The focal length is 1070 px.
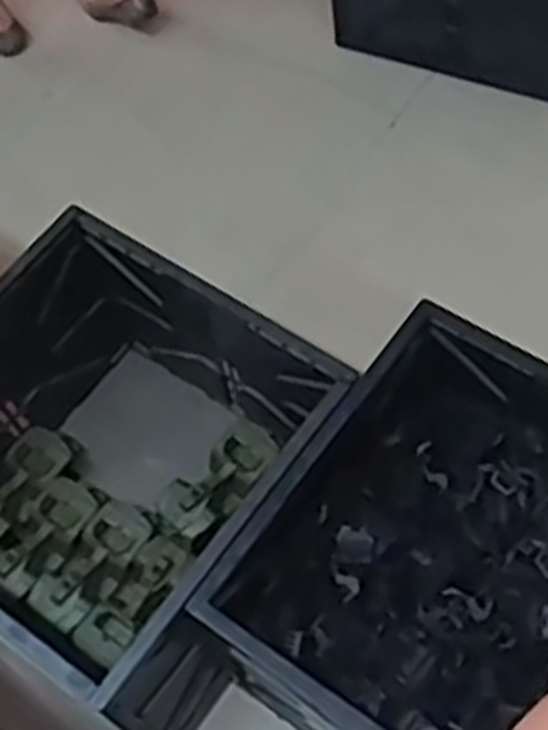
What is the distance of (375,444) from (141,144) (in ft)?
2.320

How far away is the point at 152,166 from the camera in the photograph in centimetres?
166.6

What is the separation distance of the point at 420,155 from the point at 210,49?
1.292 ft

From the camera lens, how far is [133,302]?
4.573ft

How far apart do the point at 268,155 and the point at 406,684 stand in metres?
0.842

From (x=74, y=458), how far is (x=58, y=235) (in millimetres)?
352

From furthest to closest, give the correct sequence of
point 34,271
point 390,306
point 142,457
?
point 390,306 → point 142,457 → point 34,271

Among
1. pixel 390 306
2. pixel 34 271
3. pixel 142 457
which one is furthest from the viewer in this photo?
pixel 390 306

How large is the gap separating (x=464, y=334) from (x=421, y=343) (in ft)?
0.198

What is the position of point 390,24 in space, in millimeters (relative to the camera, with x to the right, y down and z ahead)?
(183, -535, 1655)

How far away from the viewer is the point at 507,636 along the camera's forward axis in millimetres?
1109

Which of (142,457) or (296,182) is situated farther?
(296,182)

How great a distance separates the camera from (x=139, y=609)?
1.295 meters

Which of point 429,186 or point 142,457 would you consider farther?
point 429,186

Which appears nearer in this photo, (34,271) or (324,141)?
(34,271)

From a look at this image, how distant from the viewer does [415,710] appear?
1097 mm

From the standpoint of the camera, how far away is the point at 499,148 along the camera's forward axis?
64.83 inches

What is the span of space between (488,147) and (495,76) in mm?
114

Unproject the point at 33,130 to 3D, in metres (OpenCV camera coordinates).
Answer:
(-0.394, -0.386, 1.775)

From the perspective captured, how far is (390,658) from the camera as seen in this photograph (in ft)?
3.680

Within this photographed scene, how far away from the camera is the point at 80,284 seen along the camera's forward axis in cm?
137.3

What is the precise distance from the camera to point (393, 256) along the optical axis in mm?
1622

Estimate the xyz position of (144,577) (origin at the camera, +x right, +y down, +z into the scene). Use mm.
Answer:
(-156, 255, 1314)
